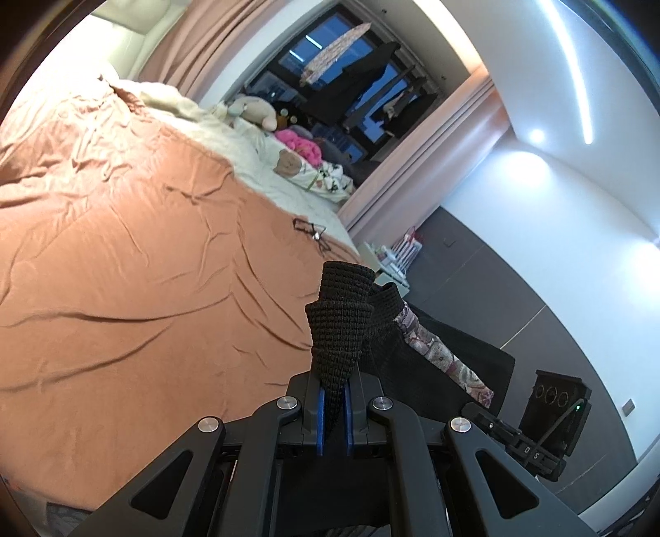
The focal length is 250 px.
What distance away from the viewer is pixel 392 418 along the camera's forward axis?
0.225ft

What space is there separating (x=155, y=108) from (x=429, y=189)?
2025mm

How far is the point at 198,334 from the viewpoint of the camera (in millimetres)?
370

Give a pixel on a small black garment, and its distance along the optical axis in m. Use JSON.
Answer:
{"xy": [342, 326], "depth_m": 0.096}

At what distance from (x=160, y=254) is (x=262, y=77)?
2307 mm

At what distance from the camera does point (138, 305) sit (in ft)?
1.02

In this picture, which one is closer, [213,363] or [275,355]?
[213,363]

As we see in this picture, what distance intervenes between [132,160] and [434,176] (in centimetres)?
208.7

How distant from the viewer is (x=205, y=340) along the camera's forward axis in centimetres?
37.3

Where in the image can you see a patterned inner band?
(437, 351)

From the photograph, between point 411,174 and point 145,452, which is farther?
point 411,174

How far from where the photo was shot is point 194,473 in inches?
1.70

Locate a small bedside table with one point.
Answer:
[369,257]

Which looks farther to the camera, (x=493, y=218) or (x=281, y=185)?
(x=493, y=218)

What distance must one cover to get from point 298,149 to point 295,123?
0.50 metres

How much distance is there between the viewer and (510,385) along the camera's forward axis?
1.21 meters

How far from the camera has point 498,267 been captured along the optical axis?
61.65 inches

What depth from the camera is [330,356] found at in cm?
9.5

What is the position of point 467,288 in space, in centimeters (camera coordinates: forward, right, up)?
(168.6, 100.3, -2.8)

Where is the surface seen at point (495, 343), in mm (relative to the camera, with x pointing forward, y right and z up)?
(1393, 1083, -391)
